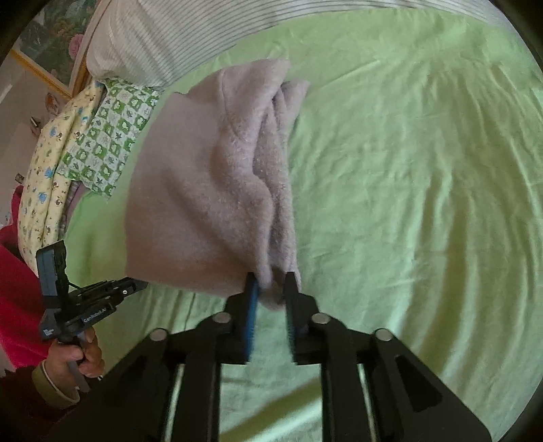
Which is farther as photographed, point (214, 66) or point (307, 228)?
point (214, 66)

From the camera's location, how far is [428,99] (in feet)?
0.45

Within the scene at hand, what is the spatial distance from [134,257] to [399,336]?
23.9 centimetres

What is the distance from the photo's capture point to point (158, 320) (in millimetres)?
210

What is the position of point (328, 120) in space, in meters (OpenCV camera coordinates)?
(0.057, -0.104, 0.181)

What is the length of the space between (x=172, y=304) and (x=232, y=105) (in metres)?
0.21

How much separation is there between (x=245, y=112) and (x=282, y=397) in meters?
0.23

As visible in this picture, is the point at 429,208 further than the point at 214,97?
No

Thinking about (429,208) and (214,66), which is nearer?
(429,208)

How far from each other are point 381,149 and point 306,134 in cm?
7.4

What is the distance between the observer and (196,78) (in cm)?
33.5

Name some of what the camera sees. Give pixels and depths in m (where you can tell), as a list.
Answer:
- green-and-white patterned cloth (109, 136): 0.408 m
- red cloth (17, 292)
- striped pillow (190, 37)
- yellow printed cloth (44, 177)

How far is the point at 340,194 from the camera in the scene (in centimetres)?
15.6

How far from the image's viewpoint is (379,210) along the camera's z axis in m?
0.14

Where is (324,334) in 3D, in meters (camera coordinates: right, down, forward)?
(0.021, 0.040, 0.070)

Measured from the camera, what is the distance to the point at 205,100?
19.4 centimetres

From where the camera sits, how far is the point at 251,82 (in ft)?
0.55

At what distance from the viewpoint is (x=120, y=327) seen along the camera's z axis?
0.25 m
